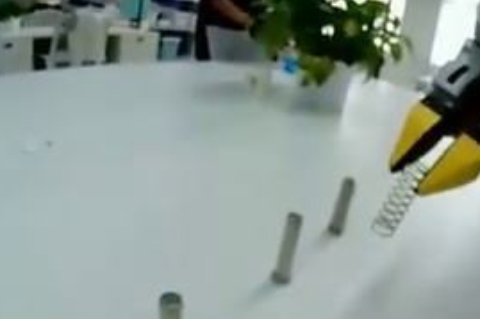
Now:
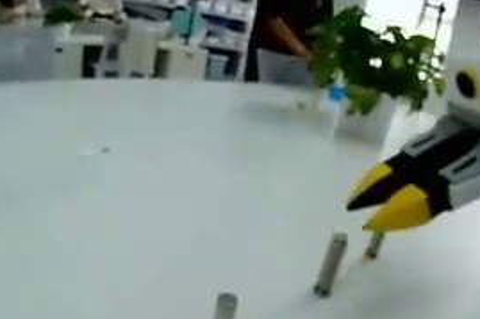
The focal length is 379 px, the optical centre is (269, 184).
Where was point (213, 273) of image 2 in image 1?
[163, 269]
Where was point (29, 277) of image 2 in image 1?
out of view
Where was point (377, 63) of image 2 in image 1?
[329, 31]
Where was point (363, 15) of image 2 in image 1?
out of view
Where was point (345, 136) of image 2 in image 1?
[300, 109]
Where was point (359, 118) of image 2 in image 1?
[314, 89]
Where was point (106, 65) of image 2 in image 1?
[56, 56]
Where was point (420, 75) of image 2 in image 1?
[375, 41]
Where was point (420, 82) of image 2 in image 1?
[375, 49]
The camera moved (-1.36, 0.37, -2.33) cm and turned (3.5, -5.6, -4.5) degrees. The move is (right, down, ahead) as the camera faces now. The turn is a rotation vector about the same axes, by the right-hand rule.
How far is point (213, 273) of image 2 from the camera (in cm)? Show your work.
In image 1: (163, 269)
Lens distortion: too large to triangulate
Depth by eye ≈ 31.4 cm
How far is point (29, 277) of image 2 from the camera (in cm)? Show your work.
In image 1: out of view, so can't triangulate
Depth by eye ≈ 24.8 cm
